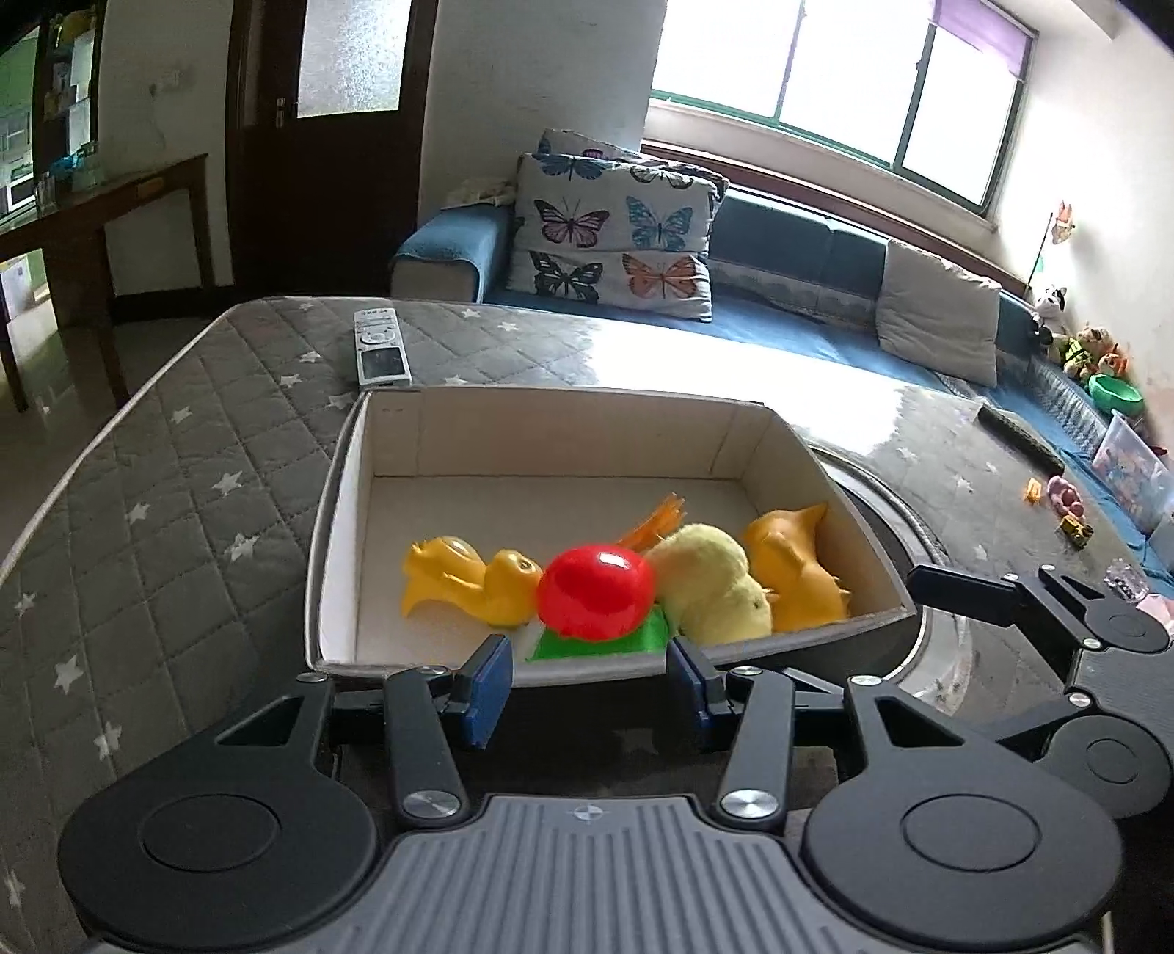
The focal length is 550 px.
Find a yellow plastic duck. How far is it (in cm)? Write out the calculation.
Location: (442, 568)
Opposite edges: (404, 573), (536, 589)
Apparent size = √((536 − 404)² + (589 − 573)²) = 133 px
True size ≈ 6.6 cm
Depth = focal length × true size ÷ apparent size = 550 × 6.6 ÷ 133 = 27.3 cm
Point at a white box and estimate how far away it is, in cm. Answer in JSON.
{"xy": [540, 472], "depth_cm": 36.5}
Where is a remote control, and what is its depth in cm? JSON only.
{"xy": [381, 352], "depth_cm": 44.7}
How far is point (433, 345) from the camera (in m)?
0.501
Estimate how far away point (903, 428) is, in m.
0.547
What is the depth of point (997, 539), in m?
0.422
